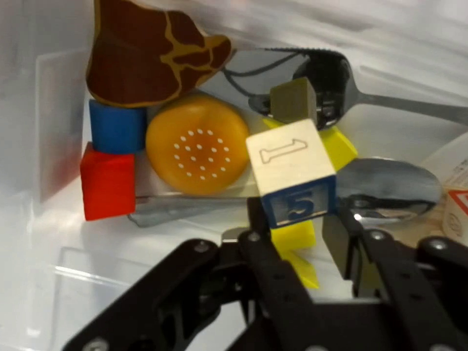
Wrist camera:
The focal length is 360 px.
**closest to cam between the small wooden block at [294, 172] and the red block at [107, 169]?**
The small wooden block.

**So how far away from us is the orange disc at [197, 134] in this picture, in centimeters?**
23.1 cm.

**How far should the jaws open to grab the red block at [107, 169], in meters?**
0.033 m.

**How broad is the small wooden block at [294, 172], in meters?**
0.030 m.

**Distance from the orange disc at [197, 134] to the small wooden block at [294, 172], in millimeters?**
106 mm.

